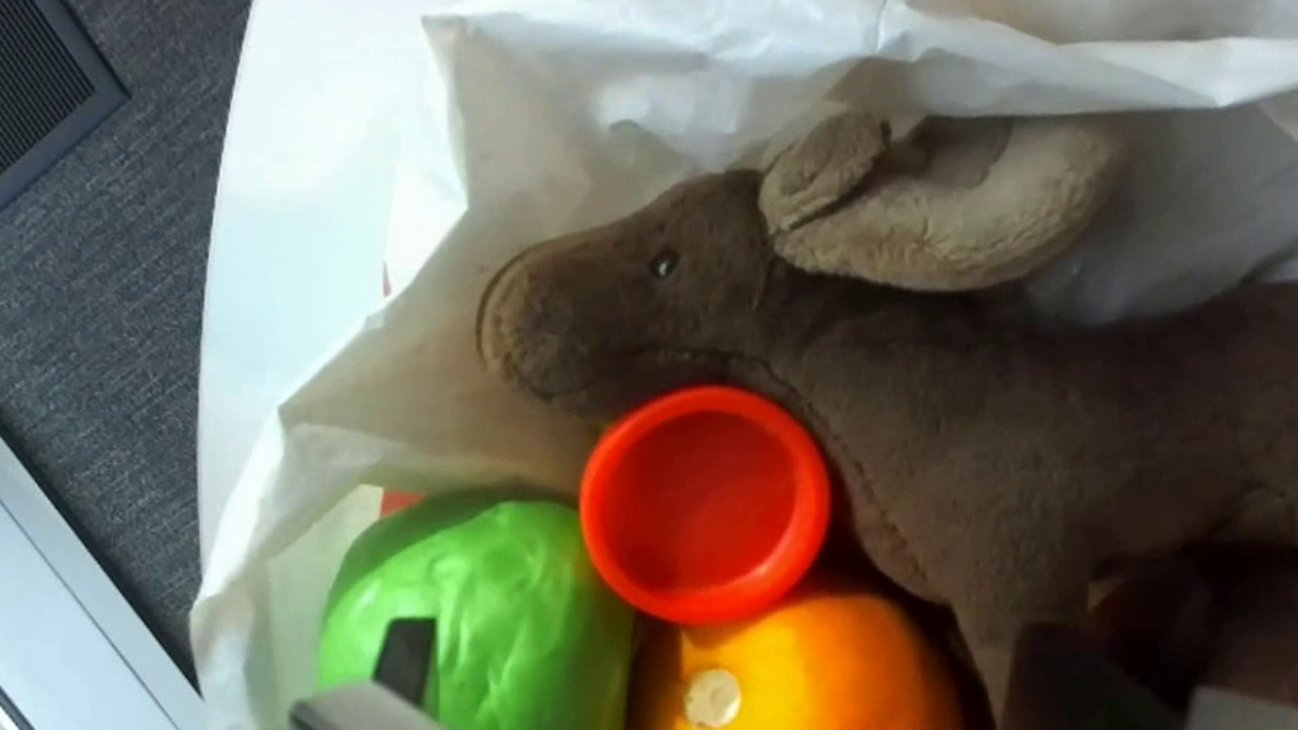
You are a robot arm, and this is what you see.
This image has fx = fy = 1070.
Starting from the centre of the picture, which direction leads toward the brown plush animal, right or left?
right
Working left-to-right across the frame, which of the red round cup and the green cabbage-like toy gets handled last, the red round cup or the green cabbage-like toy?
the red round cup
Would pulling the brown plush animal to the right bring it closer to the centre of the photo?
no
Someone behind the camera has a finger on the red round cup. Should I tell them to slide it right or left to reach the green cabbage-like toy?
left
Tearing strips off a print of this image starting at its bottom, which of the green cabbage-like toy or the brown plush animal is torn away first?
the green cabbage-like toy
